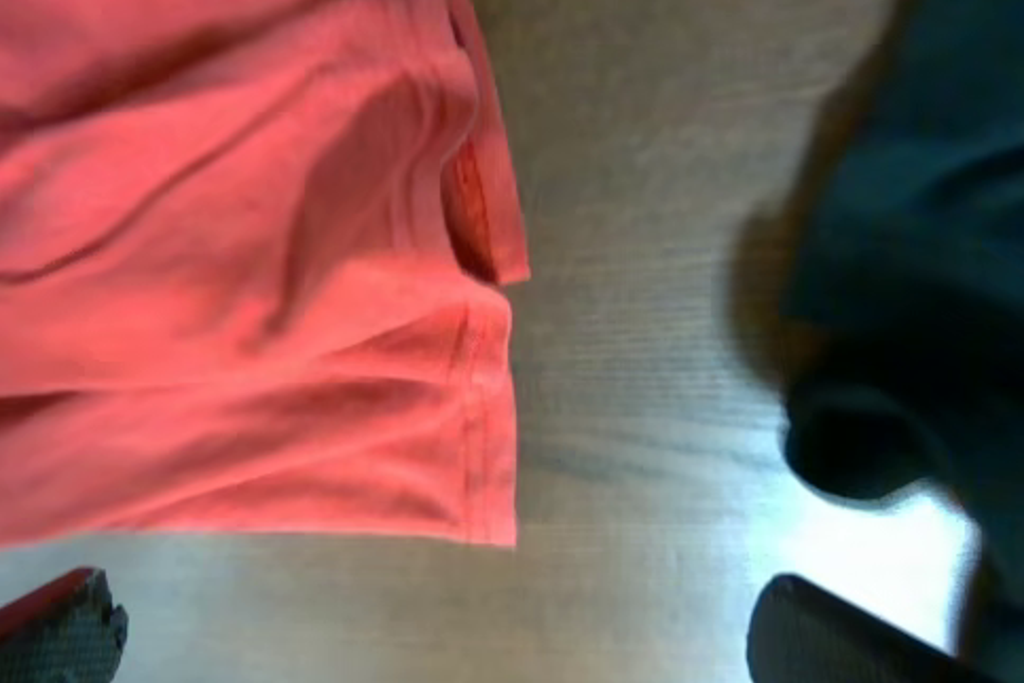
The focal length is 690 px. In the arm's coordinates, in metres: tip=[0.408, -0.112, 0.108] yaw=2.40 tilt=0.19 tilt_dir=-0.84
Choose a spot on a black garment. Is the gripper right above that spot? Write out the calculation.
Black garment: at (955, 282)
Spot straight below the gripper: (501, 355)
Gap right in the picture ~ 0.100 m
Gap up in the picture ~ 0.024 m
Picture right, in the arm's axes = (cos(yaw), sin(yaw)) = (cos(2.40), sin(2.40)) = (-0.737, 0.675)
Picture up, in the arm's axes = (-sin(yaw), cos(yaw)) = (-0.675, -0.737)
Move = gap right * picture right + gap up * picture up = 0.100 * (-0.737, 0.675) + 0.024 * (-0.675, -0.737) = (-0.090, 0.050) m
Target = tip + move = (0.408, -0.112) + (-0.090, 0.050) = (0.318, -0.062) m
Distance to move = sqrt((-0.090)**2 + 0.050**2) = 0.103 m
Lined up (within 0.02 m)? 0.103 >= 0.02, so no
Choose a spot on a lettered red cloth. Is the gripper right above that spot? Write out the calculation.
Lettered red cloth: at (147, 233)
Spot straight below the gripper: (501, 355)
Gap right in the picture ~ -0.094 m
Gap up in the picture ~ 0.027 m
Picture right, in the arm's axes = (cos(yaw), sin(yaw)) = (cos(2.40), sin(2.40)) = (-0.737, 0.675)
Picture up, in the arm's axes = (-sin(yaw), cos(yaw)) = (-0.675, -0.737)
Move = gap right * picture right + gap up * picture up = -0.094 * (-0.737, 0.675) + 0.027 * (-0.675, -0.737) = (0.051, -0.083) m
Target = tip + move = (0.408, -0.112) + (0.051, -0.083) = (0.459, -0.195) m
Distance to move = sqrt(0.051**2 + (-0.083)**2) = 0.097 m
Lined up (within 0.02 m)? 0.097 >= 0.02, so no
